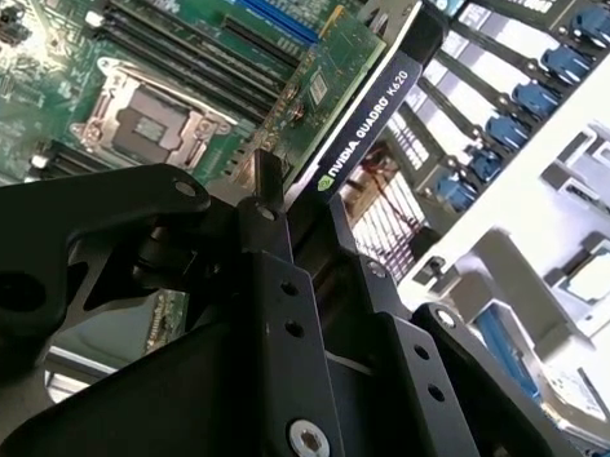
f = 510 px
Kindly provide the distance between pixel (275, 380) and pixel (40, 105).
A) 0.36 m
B) 0.75 m
=> A) 0.36 m
Given pixel (318, 353) and pixel (40, 105), return the one closer to the camera.
A) pixel (40, 105)
B) pixel (318, 353)
=> B) pixel (318, 353)
How far is pixel (275, 380) from me, looking through this camera?
A) 0.07 m
B) 0.03 m
C) 0.11 m
D) 0.04 m
=> A) 0.07 m
Find the distance between pixel (331, 233) and the camera.
A) 0.24 m
B) 0.13 m
=> B) 0.13 m
